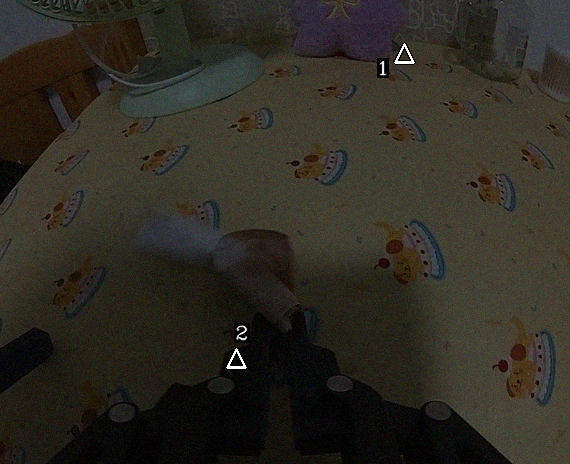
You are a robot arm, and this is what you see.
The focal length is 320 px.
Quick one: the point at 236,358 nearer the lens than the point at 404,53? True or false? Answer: True
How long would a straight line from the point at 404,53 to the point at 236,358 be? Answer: 41.2 cm
